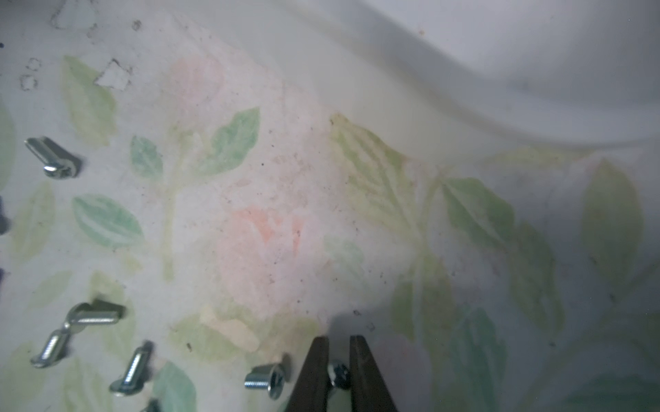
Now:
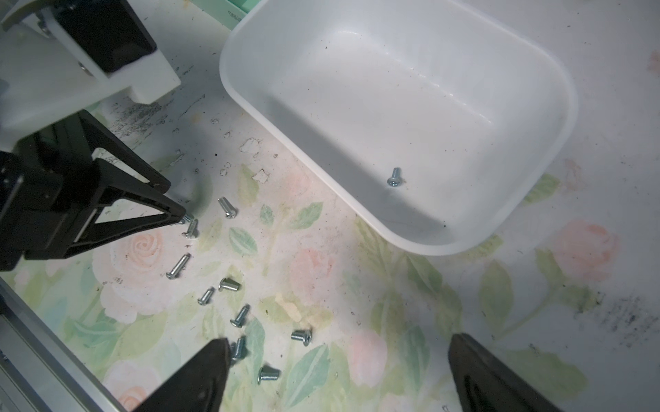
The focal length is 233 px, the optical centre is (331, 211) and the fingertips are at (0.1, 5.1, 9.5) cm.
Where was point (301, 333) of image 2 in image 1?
[263, 374]
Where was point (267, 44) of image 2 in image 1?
out of view
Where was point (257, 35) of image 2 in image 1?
out of view
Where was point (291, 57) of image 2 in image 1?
out of view
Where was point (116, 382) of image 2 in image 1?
out of view
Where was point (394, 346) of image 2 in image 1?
[442, 354]
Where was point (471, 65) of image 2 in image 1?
out of view
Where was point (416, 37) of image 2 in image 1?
out of view
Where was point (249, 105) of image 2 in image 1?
out of view
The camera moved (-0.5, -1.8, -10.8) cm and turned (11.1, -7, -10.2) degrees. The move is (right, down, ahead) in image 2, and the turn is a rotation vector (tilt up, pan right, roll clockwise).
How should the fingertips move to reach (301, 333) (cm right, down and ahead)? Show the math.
In image 1: (263, 374)
Lens distortion: small
Corrected for the turn = (263, 374) rotated by (-11.1, 7, 10.2) degrees = (249, 429)
Parallax in y = 429 - 333 = 96 px
Pixels from centre = 429 - 211 = 218 px
Depth = (focal length * move down - pixels from centre * move ahead) / parallax = (233 * (-1.8) - 218 * (-10.8)) / 96 = (-419.4 - (-2354.4)) / 96 = 1935 / 96 = 20.2 cm
Right of the camera ~ -2.6 cm
Down from the camera ~ 9.8 cm
Offset = (right, down, depth) - fingertips = (-2.6, 9.8, 20.2) - (0.1, 5.1, 9.5) = (-2.7, 4.7, 10.7) cm
Between the fingers? no
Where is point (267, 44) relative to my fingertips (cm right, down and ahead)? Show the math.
In image 1: out of view, so can't triangulate
Estimated depth ~ 22.3 cm
Right of the camera ~ -6.2 cm
Down from the camera ~ -15.0 cm
Offset = (right, down, depth) - fingertips = (-6.2, -15.0, 22.3) - (0.1, 5.1, 9.5) = (-6.3, -20.1, 12.8) cm
Between the fingers? no
